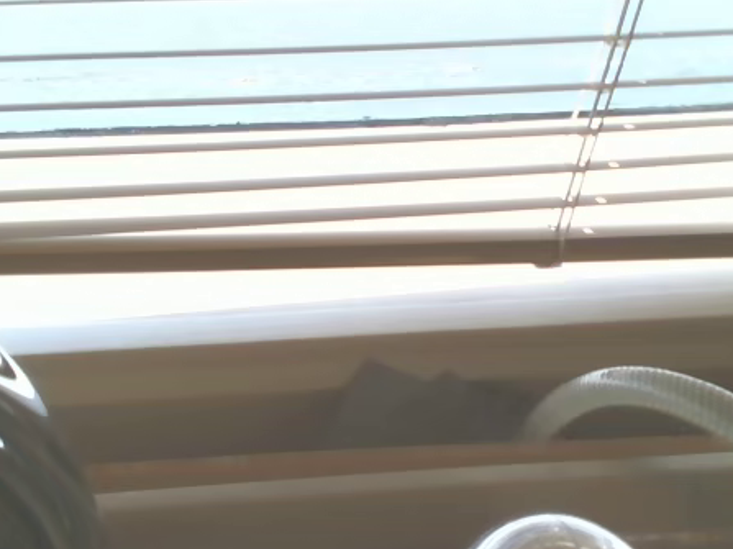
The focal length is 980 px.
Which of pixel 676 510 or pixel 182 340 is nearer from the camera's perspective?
pixel 676 510

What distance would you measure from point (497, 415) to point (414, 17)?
19.0 centimetres

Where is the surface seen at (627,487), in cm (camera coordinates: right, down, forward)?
(8.1, 6.7, 30.5)

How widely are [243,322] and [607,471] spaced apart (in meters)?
0.19

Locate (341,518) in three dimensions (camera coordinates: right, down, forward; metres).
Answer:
(-0.008, 0.076, 0.301)

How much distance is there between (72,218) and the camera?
0.41m

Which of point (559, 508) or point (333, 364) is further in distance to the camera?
point (333, 364)

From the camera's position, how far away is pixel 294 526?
0.982 feet

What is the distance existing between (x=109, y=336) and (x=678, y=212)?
257 millimetres

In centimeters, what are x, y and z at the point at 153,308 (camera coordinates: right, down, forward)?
(-9.6, 1.6, 44.4)

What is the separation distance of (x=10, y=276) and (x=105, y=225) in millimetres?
51

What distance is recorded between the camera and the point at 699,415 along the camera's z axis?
0.978 ft

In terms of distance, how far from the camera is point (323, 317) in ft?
1.47

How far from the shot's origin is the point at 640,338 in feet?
1.51

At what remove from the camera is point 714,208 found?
17.22 inches

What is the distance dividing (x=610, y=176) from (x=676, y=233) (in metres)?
0.04

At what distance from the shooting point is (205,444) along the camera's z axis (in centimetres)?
46.4

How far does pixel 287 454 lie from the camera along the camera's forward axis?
339 mm

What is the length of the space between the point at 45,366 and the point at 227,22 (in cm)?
16.9

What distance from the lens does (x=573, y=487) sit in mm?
306

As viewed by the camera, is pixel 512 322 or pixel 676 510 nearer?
pixel 676 510
